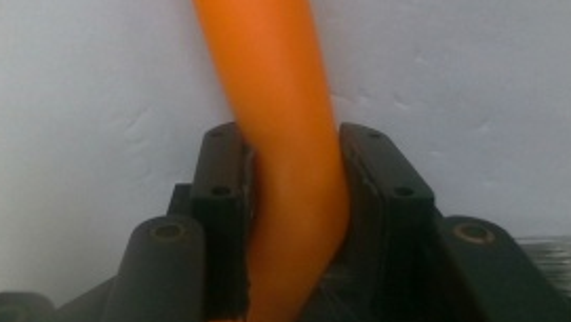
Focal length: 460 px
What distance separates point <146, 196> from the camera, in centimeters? 10.9
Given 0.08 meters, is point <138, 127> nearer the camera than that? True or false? false
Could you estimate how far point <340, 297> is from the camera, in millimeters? 97
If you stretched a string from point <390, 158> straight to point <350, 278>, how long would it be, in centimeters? 2.6
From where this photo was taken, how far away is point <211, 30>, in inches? 3.2
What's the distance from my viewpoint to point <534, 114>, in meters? 0.112
